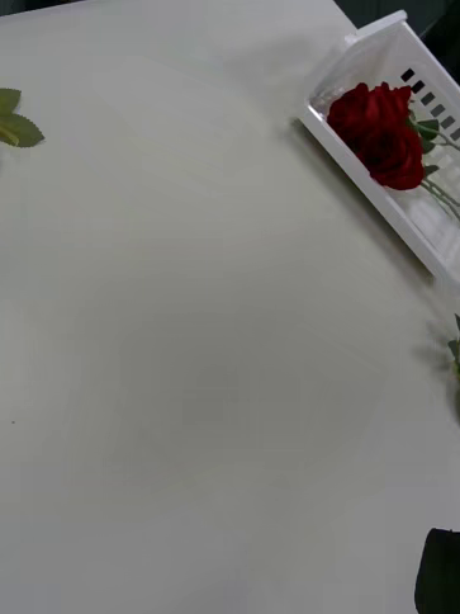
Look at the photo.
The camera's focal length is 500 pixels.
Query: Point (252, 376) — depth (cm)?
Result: Depth: 47.2 centimetres.
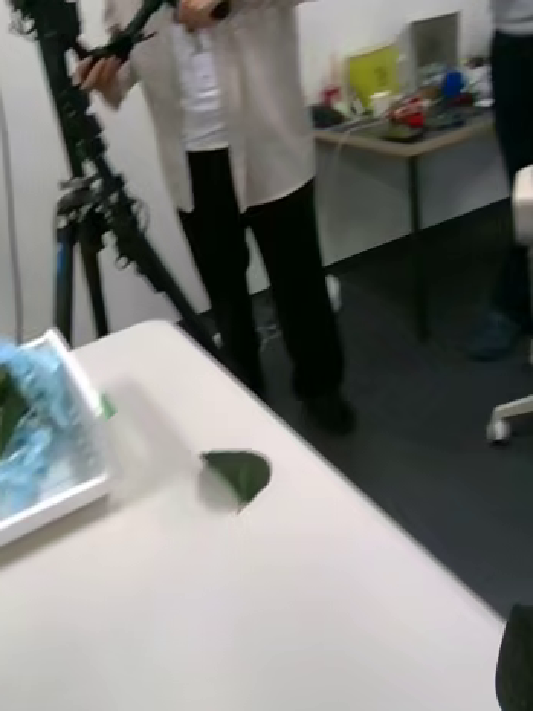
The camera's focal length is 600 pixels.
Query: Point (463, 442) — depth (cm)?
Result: Depth: 176.7 centimetres.
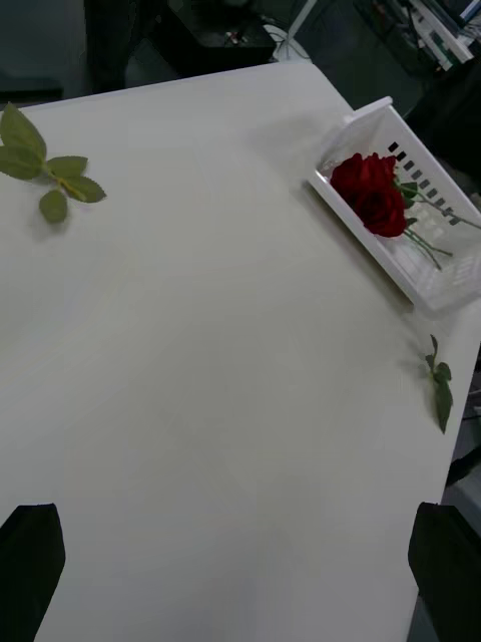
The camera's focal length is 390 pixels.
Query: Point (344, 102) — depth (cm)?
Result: Depth: 94.7 centimetres.
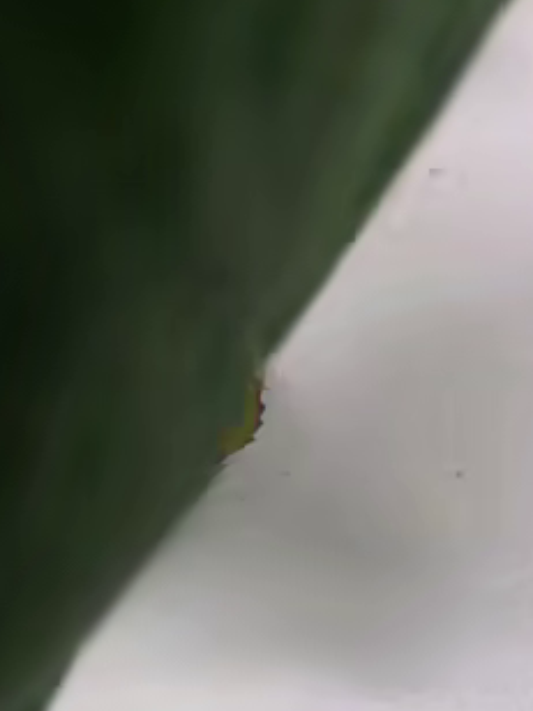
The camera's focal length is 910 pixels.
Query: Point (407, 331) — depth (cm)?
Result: Depth: 10.6 centimetres.
